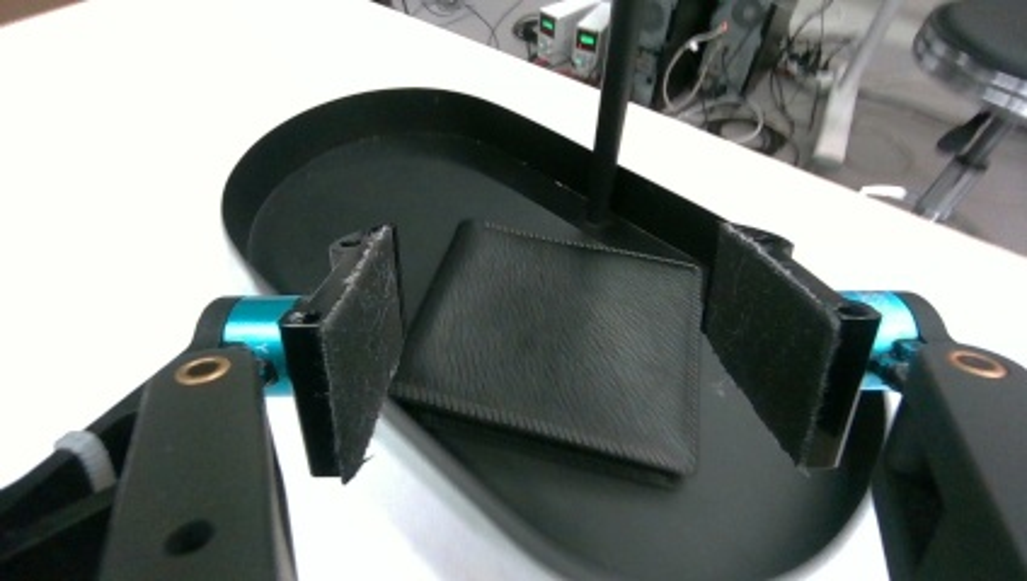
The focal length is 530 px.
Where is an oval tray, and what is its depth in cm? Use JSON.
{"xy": [301, 182], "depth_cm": 28.3}
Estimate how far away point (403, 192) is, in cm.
28.0
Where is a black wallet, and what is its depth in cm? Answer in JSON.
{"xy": [563, 340], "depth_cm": 20.4}
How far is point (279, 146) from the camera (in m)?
0.271
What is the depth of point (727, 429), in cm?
19.8
